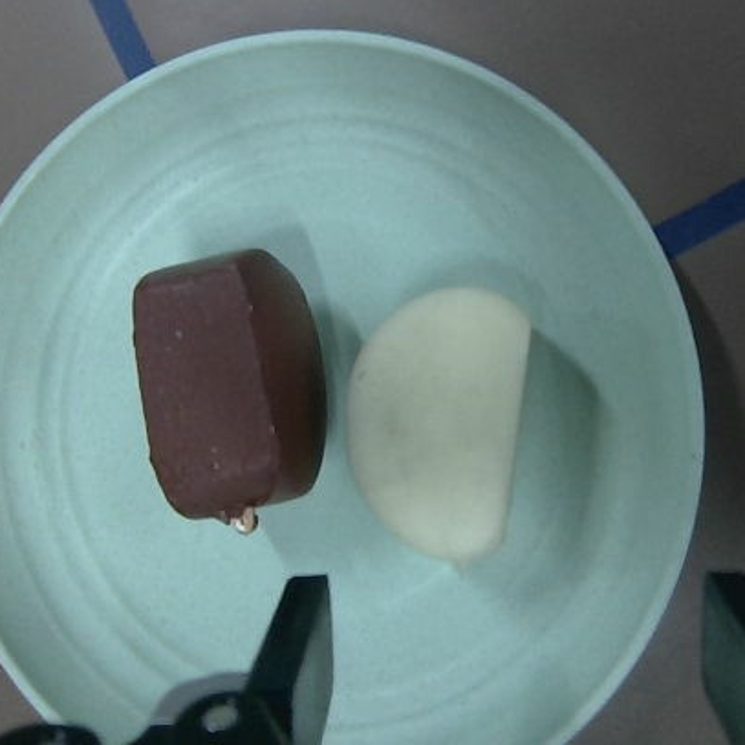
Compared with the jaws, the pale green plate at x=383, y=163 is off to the left.
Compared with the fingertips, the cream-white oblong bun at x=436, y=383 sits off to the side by 15 millimeters to the left.
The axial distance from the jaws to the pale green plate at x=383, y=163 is 83 millimeters.
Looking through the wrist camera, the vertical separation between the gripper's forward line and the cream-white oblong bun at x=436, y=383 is 37 millimeters up.
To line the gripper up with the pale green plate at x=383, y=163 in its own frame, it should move 30 millimeters to the left and 89 millimeters up.
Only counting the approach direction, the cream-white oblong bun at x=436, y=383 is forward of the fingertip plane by 38 millimeters.
